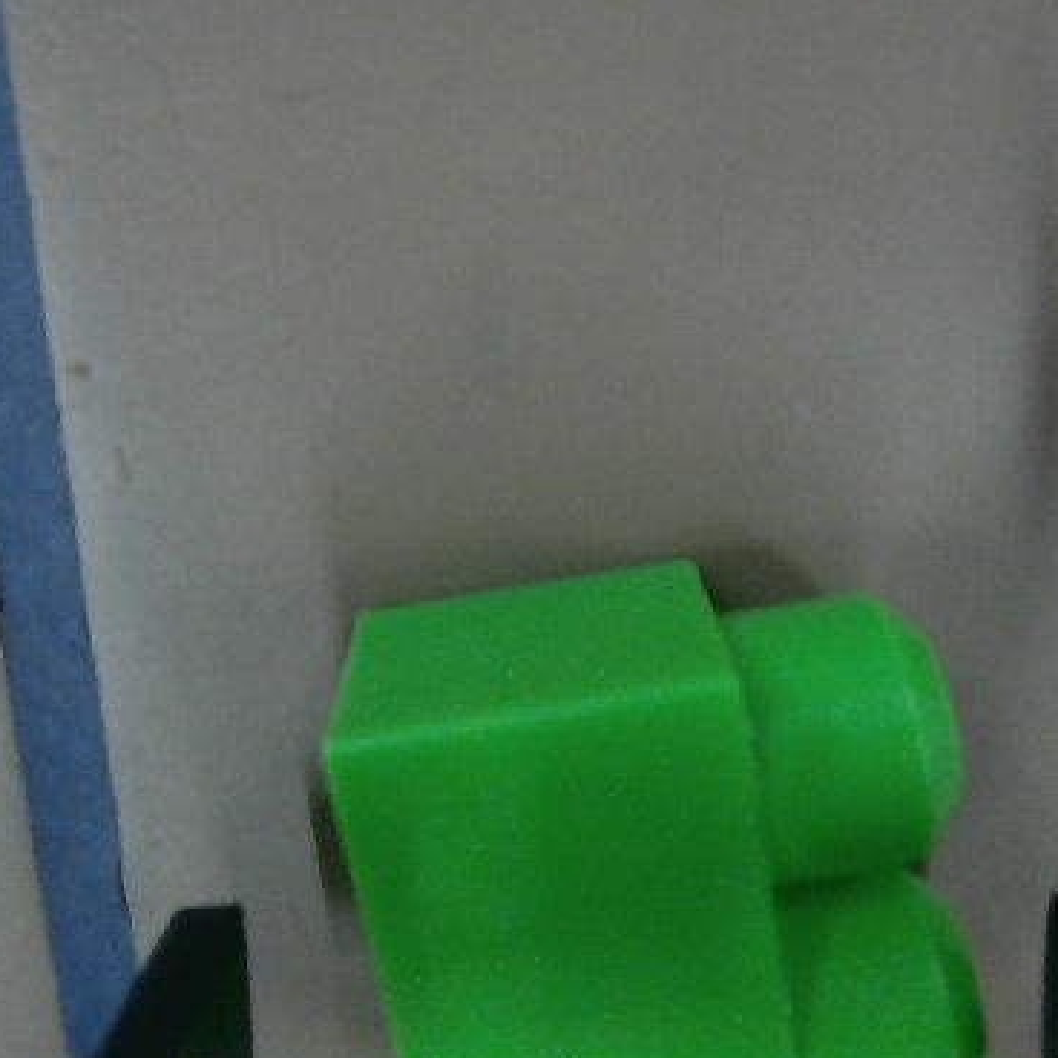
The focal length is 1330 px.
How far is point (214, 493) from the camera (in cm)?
14.5
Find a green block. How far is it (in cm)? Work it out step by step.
Location: (587, 769)
Edges: (355, 882), (931, 838)
Apparent span = √((931 − 355)² + (882 − 838)²) = 578 px
True span ≈ 5.5 cm
Distance from the camera = focal length × true span ÷ apparent span = 1330 × 5.5 ÷ 578 = 12.7 cm
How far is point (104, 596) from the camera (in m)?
0.15
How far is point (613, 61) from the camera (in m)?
0.13
